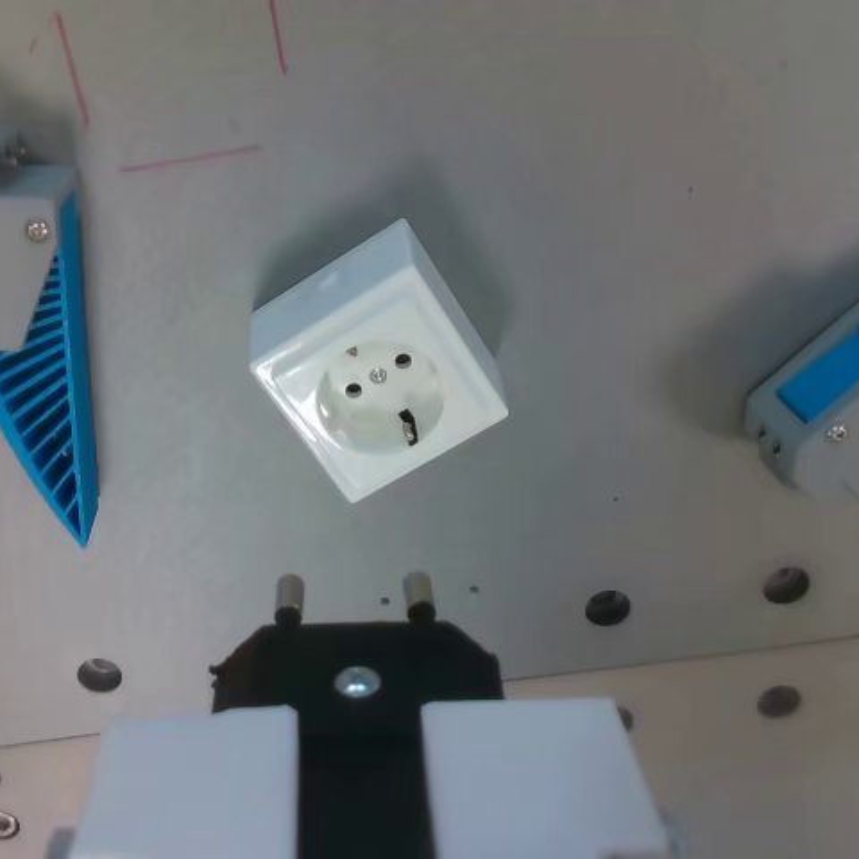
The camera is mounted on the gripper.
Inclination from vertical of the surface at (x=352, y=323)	61 deg
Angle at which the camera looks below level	62 deg
